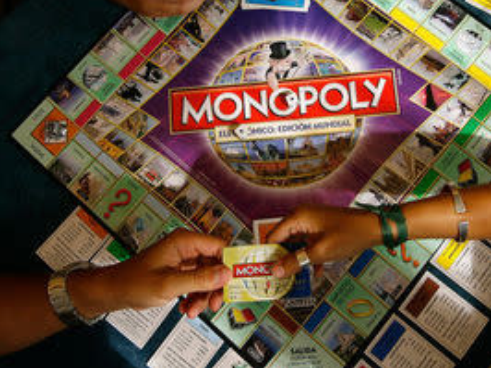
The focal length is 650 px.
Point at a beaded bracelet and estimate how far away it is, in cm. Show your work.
Pixel: (390, 224)
Opposite edges: (383, 206), (399, 243)
Apparent size = √((399 - 383)² + (243 - 206)²) = 40 px
True size ≈ 4.7 cm
Distance = focal length × true size / apparent size = 650 × 4.7 / 40 = 76.4 cm
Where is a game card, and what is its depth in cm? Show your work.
Pixel: (443, 315)
Opposite edges: (414, 289), (473, 341)
Apparent size = √((473 - 414)² + (341 - 289)²) = 79 px
True size ≈ 9.4 cm
Distance = focal length × true size / apparent size = 650 × 9.4 / 79 = 77.3 cm
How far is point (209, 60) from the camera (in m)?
0.86
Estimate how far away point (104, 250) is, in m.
0.82
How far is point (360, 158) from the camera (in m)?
0.82
